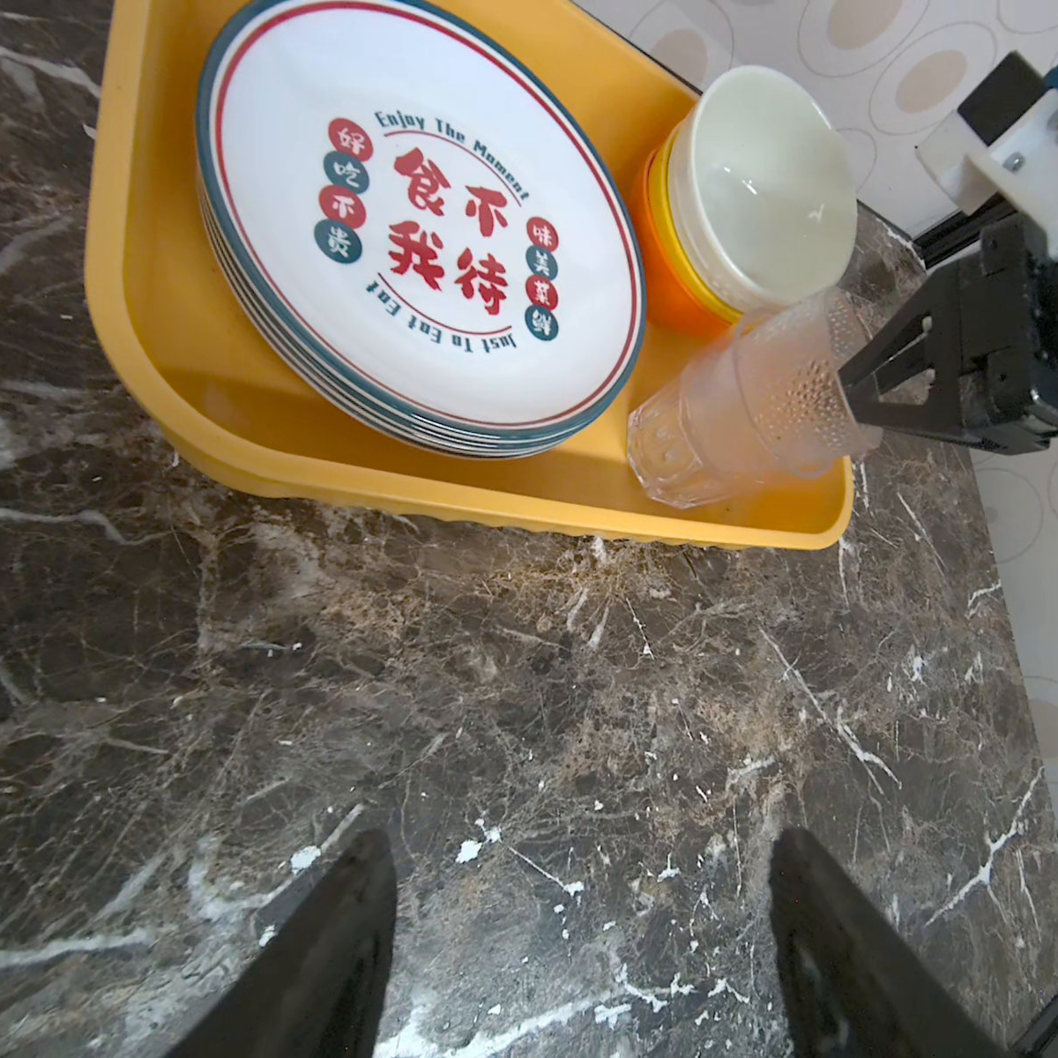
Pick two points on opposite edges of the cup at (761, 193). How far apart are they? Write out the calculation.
Actual span ≈ 12.8 cm
Opposite edges: (633, 217), (850, 178)
Apparent span = √((850 − 633)² + (217 − 178)²) = 220 px
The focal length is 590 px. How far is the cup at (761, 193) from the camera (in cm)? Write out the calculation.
Distance from the camera = focal length × actual span ÷ apparent span = 590 × 12.8 ÷ 220 = 34.3 cm
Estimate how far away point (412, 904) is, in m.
0.23
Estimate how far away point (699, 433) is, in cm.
29.5
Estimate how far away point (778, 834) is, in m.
0.35
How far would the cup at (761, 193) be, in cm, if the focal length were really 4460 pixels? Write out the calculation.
Distance from the camera = focal length × actual span ÷ apparent span = 4460 × 12.8 ÷ 220 = 259.5 cm
